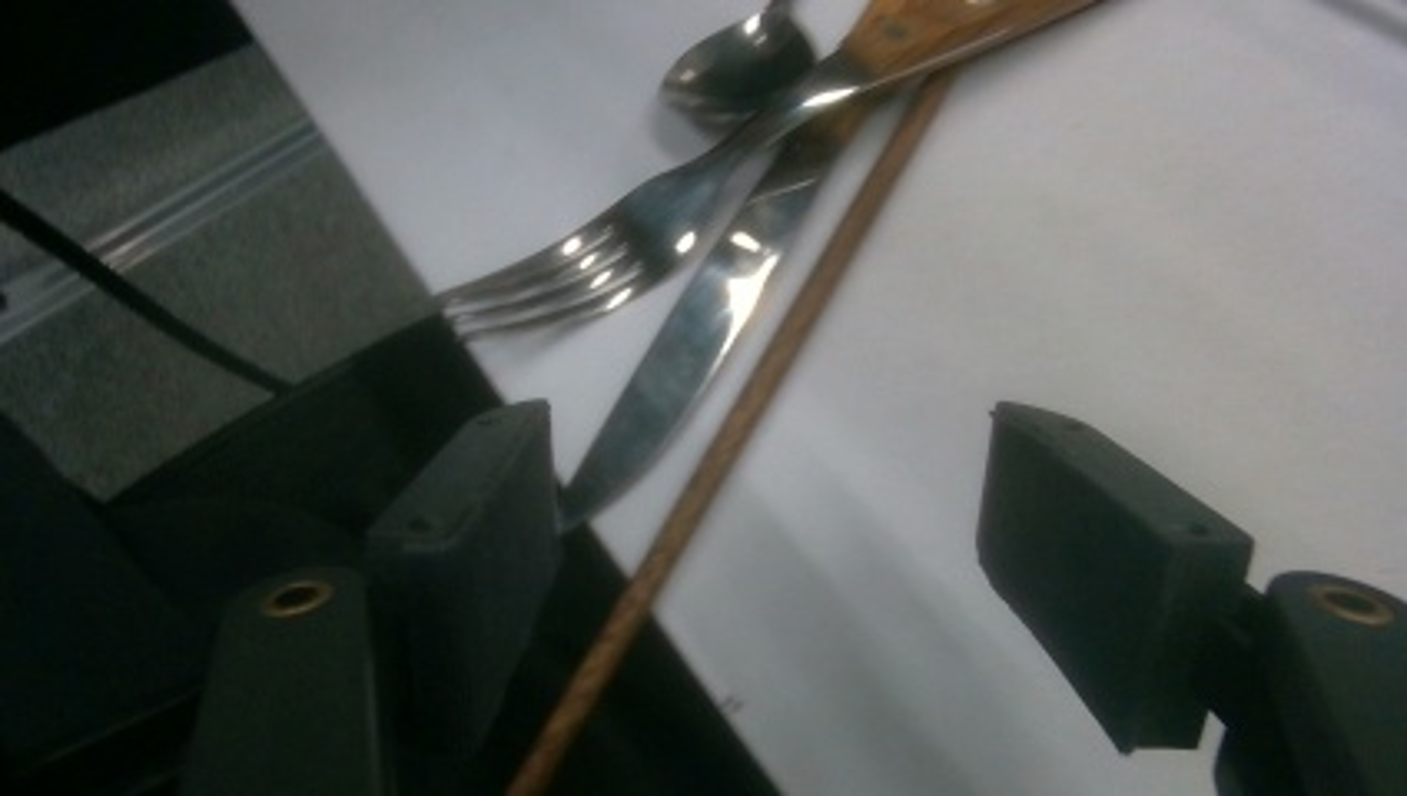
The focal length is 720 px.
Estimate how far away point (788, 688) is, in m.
0.121
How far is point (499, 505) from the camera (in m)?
0.076
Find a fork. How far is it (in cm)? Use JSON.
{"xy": [592, 273], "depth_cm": 16.2}
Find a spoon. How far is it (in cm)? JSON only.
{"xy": [754, 58], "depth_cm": 17.3}
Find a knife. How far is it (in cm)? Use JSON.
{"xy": [711, 313], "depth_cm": 15.3}
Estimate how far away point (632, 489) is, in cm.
13.8
